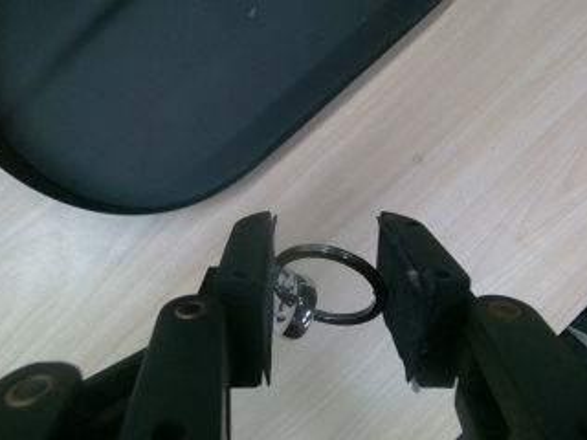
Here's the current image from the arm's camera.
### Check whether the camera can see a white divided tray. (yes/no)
No

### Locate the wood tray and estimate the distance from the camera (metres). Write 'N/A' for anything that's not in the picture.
N/A

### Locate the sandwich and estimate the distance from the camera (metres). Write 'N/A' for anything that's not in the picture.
N/A

